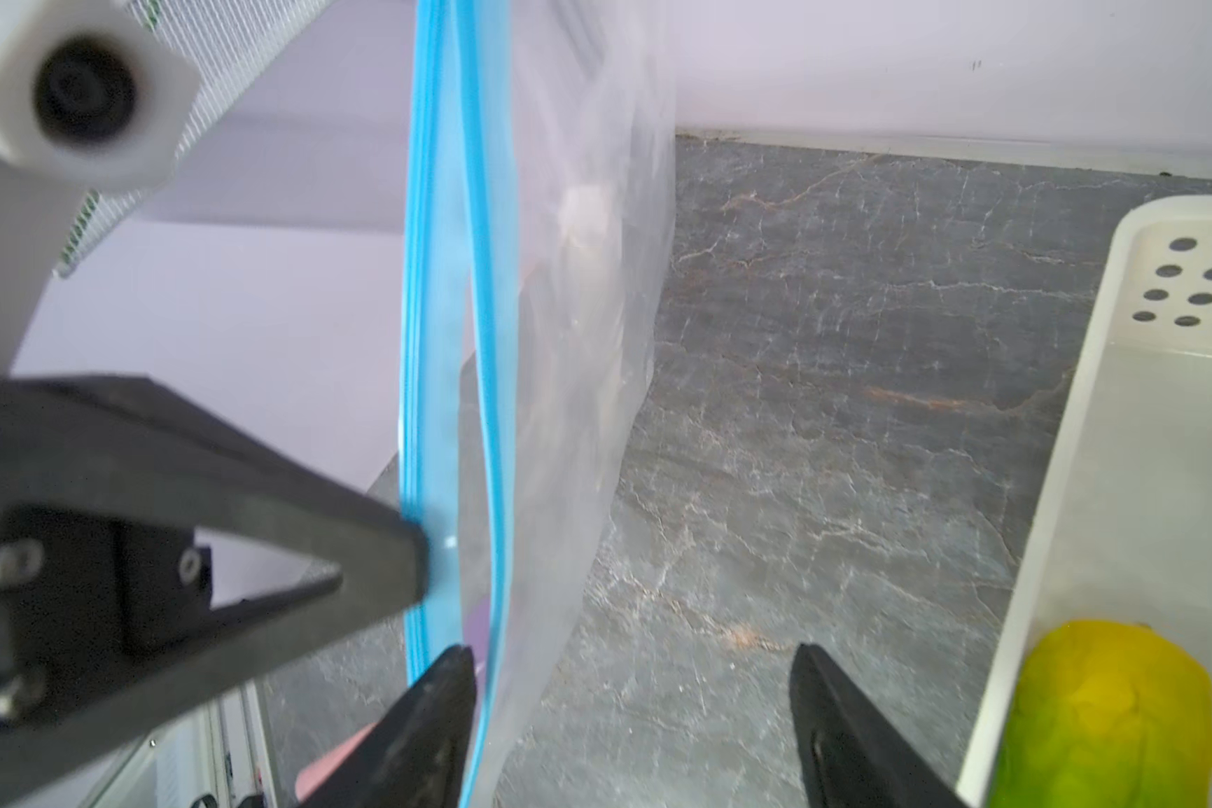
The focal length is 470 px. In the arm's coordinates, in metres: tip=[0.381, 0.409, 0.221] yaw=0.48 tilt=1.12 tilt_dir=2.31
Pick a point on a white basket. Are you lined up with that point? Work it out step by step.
White basket: at (1164, 529)
Spot straight below the gripper: (813, 720)
Gap right in the image ≈ 0.168 m
Gap up in the image ≈ 0.068 m
Image right, in the arm's axes = (cos(yaw), sin(yaw)) = (cos(0.48), sin(0.48)) = (0.887, 0.462)
Image up, in the arm's axes = (-sin(yaw), cos(yaw)) = (-0.462, 0.887)
Move = gap right * image right + gap up * image up = 0.168 * (0.887, 0.462) + 0.068 * (-0.462, 0.887) = (0.118, 0.138) m
Target = tip + move = (0.381, 0.409) + (0.118, 0.138) = (0.499, 0.547) m
Distance to move = sqrt(0.118^2 + 0.138^2) = 0.182 m
Lined up (within 0.02 m)? 0.182 >= 0.02, so no
